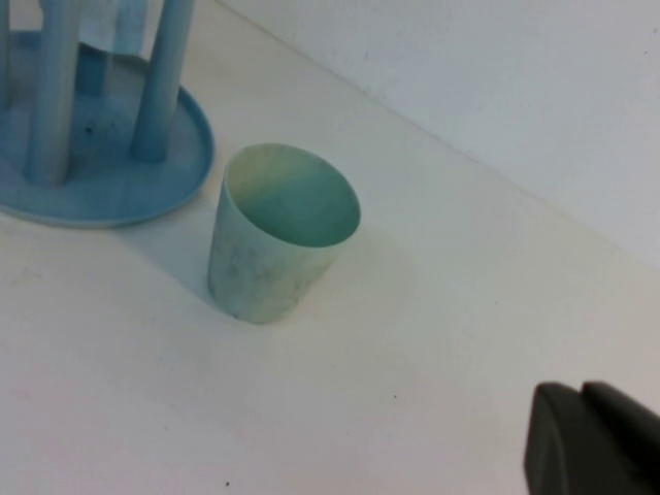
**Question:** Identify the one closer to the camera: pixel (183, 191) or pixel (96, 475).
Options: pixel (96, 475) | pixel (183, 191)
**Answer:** pixel (96, 475)

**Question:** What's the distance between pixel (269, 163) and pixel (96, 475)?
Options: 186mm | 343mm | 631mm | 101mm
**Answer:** 186mm

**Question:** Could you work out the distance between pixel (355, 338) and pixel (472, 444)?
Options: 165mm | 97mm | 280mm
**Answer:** 97mm

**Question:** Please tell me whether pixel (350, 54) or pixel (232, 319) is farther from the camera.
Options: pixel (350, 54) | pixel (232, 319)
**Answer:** pixel (350, 54)

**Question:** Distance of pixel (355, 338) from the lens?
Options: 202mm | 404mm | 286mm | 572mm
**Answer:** 404mm

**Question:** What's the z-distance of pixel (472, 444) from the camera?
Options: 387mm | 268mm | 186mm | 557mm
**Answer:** 387mm

